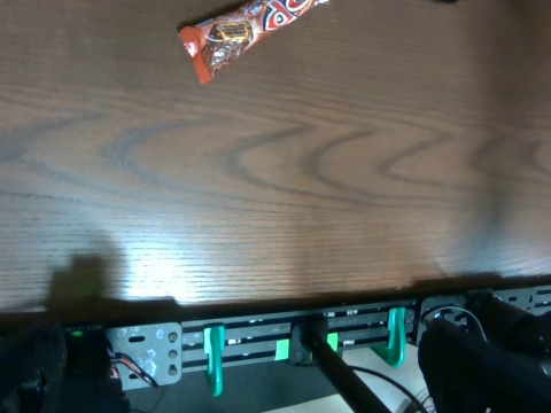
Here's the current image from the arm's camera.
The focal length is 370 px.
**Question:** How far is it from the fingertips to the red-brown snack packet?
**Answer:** About 12.5 in.

